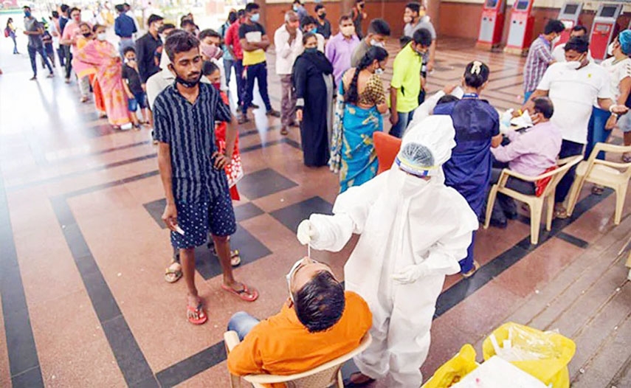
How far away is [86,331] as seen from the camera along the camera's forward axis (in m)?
2.43

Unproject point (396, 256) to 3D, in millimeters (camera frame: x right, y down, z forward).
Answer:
(310, 238, 1643)

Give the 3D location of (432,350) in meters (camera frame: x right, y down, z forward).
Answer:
(0.63, 0.84, 2.29)

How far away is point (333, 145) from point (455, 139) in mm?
1345

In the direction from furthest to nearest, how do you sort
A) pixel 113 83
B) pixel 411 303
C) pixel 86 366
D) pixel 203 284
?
1. pixel 113 83
2. pixel 203 284
3. pixel 86 366
4. pixel 411 303

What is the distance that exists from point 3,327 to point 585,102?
4.22 metres

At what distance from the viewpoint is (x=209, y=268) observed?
2.95 meters

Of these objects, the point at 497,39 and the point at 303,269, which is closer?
the point at 303,269

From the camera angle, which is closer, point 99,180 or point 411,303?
point 411,303

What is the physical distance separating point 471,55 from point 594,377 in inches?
373

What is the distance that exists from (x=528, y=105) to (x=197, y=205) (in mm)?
2694

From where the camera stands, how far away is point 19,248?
10.5ft

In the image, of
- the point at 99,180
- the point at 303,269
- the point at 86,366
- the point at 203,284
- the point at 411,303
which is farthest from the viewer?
the point at 99,180

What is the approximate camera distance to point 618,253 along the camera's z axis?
3.08 m

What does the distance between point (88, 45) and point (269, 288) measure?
4252mm

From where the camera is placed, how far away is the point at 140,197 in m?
3.88

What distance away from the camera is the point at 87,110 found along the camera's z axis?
21.1 ft

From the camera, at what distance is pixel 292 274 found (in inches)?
56.0

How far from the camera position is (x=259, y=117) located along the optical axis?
19.5 ft

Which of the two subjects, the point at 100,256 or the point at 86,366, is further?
the point at 100,256

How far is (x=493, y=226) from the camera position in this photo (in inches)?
136

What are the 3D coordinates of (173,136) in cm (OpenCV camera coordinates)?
(-67, -27, 204)

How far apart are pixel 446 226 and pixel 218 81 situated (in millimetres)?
2300
